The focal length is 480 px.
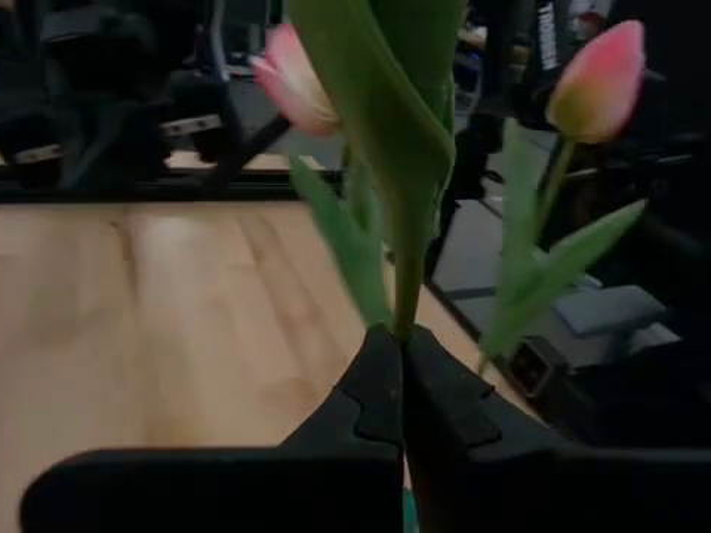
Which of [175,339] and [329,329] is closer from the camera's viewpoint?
[175,339]

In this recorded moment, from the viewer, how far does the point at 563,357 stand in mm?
458

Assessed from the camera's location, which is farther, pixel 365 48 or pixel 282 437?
pixel 282 437

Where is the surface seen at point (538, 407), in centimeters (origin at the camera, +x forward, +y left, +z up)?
(46.0, -17.8, -13.7)

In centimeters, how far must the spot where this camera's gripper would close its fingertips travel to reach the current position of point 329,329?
40.1

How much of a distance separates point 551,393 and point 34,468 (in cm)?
42.2

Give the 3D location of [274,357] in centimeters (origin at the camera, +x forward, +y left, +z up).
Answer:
(45.4, 7.6, -8.6)

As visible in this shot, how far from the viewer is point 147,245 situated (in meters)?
0.570

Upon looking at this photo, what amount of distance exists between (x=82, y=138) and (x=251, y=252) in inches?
10.66

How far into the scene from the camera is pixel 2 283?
46.6cm

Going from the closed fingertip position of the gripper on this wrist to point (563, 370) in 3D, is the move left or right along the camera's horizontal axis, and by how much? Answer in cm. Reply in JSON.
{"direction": "right", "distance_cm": 18.5}

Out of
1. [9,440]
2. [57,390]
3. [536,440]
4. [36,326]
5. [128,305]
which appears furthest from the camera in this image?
[128,305]

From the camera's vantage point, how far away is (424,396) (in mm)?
78

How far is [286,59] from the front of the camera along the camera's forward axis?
0.183 metres

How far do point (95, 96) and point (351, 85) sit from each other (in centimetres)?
34.7

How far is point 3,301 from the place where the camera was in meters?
0.447

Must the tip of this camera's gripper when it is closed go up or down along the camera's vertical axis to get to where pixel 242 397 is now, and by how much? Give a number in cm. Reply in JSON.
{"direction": "down", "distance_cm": 9.1}

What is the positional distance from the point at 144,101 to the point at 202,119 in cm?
4.3

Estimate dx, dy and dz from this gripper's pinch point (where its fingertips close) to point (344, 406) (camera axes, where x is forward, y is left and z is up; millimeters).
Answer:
(-41, 13, 0)

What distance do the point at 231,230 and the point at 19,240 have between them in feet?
0.763

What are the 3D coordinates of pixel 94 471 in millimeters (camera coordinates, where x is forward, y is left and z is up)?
(33, 18, -14)

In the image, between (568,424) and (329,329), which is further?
(329,329)

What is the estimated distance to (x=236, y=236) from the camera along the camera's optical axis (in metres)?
0.627

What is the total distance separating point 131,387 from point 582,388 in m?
0.404

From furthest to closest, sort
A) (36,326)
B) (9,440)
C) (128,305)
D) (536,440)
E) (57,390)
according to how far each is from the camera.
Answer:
1. (128,305)
2. (36,326)
3. (57,390)
4. (9,440)
5. (536,440)

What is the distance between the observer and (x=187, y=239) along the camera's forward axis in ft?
1.956

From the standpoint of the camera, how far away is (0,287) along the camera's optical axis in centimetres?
46.0
